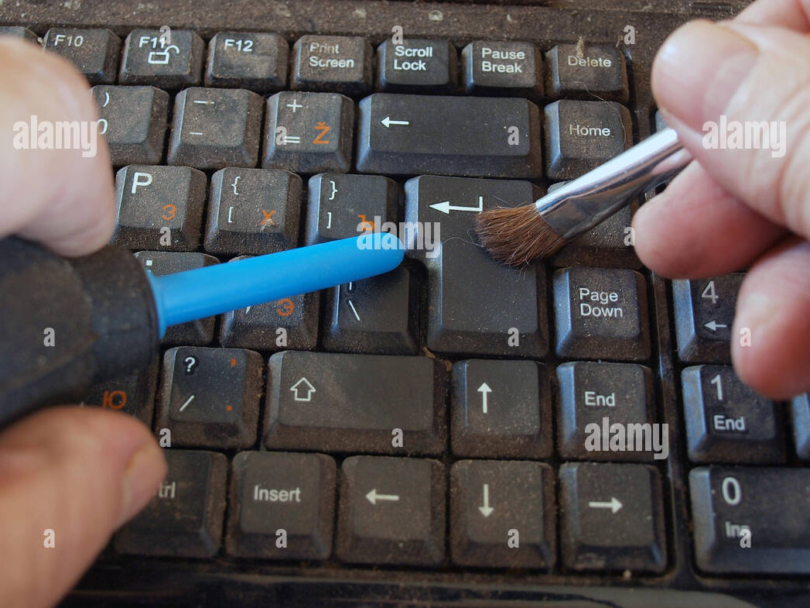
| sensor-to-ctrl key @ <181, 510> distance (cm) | 19 |
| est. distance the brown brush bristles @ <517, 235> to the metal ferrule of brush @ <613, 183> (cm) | 2 |
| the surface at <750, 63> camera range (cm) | 18 |
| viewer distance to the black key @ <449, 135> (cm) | 22 |
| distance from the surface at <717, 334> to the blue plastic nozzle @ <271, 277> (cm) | 8 |
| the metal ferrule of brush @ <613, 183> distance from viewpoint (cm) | 21 |
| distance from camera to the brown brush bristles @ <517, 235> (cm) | 20 |
